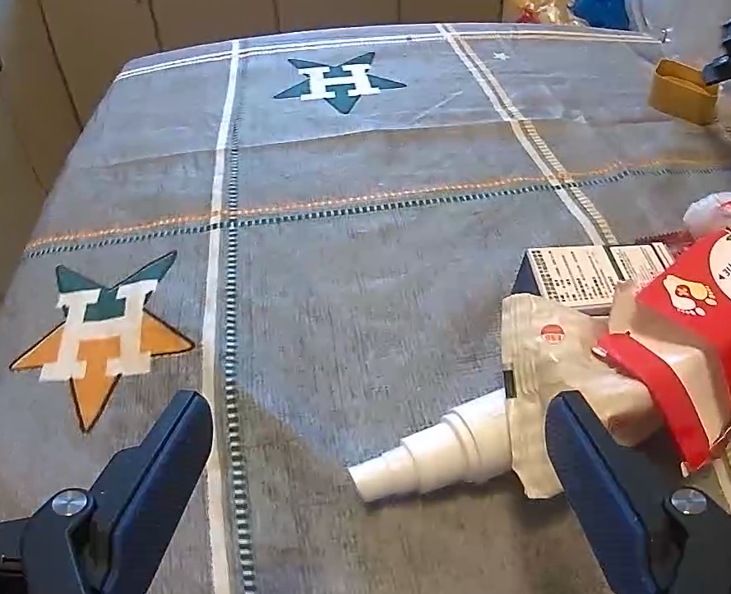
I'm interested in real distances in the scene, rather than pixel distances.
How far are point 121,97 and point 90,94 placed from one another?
1270 millimetres

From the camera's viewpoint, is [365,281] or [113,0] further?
[113,0]

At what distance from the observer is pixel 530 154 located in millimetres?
315

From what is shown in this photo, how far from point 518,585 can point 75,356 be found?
0.715 ft

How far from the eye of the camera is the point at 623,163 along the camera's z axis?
0.309 m

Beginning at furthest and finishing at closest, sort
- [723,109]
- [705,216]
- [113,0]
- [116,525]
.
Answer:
[113,0] > [723,109] > [705,216] > [116,525]

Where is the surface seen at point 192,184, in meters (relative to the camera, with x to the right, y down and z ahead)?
(-0.110, -0.070, 0.300)

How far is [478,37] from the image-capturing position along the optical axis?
0.448 metres

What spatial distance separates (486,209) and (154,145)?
0.235 meters

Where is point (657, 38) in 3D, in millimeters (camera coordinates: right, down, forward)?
(306, -267, 413)

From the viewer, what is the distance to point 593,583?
15.0cm

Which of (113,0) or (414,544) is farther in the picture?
(113,0)

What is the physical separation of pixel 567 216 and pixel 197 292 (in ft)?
0.685

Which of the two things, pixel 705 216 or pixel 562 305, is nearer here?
pixel 562 305

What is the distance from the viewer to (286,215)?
280 mm

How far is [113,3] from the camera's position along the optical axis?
1.157 meters

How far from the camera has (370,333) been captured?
228 mm

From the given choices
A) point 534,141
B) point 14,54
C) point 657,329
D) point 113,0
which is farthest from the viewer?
point 113,0

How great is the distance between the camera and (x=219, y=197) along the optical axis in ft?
0.954

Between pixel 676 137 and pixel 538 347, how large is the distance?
0.290 metres

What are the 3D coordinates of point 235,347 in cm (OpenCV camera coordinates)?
(-5.9, 2.3, 22.3)

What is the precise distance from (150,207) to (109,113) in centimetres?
15.3

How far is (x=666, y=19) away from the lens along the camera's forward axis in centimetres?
39.1
